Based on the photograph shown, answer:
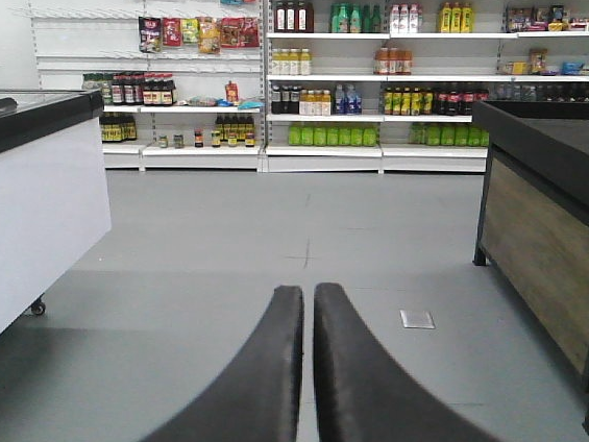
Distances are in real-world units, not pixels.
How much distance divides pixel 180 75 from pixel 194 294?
8.070ft

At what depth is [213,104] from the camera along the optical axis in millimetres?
3919

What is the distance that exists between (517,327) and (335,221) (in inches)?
48.77

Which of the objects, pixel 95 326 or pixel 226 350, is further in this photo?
pixel 95 326

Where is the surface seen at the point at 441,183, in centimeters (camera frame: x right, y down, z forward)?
(103.6, -26.2, 362.6)

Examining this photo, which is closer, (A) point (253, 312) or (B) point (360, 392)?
(B) point (360, 392)

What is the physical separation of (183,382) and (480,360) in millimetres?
950

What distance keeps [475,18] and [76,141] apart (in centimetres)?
325.2

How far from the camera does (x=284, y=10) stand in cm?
361.0

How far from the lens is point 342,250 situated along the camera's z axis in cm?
253.5

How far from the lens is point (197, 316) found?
196.6 cm

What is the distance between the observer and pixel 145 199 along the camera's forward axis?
3303 millimetres

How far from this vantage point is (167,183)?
11.889 ft

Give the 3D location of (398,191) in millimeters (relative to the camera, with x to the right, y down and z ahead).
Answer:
(702, -201, 3470)

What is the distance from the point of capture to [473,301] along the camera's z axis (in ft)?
6.812

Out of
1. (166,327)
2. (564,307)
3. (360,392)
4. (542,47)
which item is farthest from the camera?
(542,47)

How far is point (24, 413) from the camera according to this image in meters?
1.499

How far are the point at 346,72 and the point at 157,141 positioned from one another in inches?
63.28

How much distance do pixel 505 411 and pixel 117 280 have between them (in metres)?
1.571

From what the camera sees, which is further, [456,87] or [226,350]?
[456,87]

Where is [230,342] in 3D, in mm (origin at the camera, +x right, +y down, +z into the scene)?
(-219, 417, 1806)

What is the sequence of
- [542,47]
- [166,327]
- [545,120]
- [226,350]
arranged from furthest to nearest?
[542,47], [545,120], [166,327], [226,350]

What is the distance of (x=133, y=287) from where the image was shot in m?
2.190
